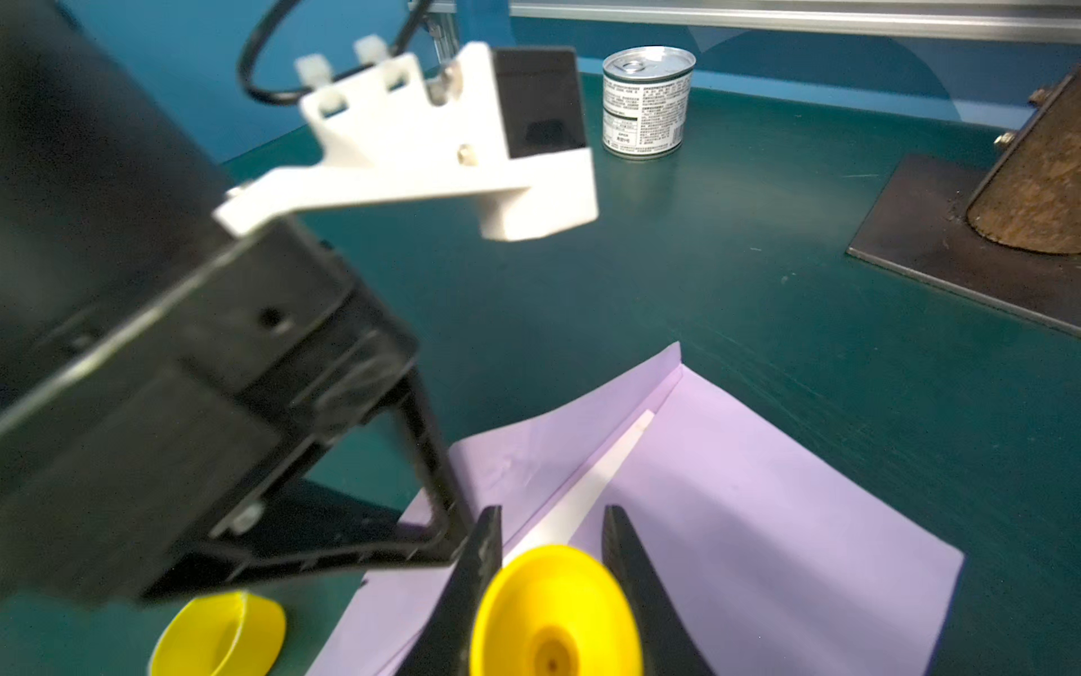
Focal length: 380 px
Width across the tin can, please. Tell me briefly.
Maybe 73mm.
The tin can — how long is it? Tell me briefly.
103mm or so.
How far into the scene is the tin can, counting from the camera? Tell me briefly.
322mm or so.
